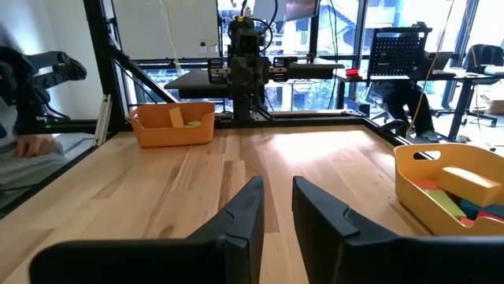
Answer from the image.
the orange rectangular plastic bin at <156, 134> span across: 18.7 cm
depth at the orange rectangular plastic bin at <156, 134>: 59.8 cm
